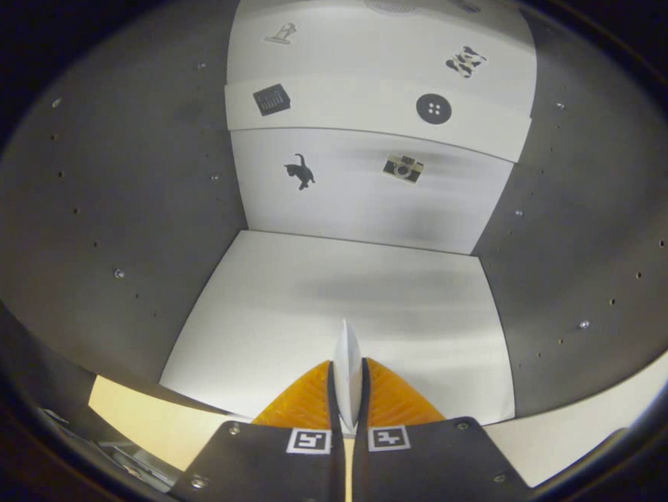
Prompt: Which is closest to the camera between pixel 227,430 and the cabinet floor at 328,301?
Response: pixel 227,430

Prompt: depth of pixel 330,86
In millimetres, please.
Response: roughly 206 mm

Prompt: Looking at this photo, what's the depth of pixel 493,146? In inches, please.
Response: roughly 9 in

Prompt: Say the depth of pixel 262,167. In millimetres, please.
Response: roughly 284 mm

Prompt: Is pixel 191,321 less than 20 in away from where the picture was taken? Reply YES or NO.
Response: YES

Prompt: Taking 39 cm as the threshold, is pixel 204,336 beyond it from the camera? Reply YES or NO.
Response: NO

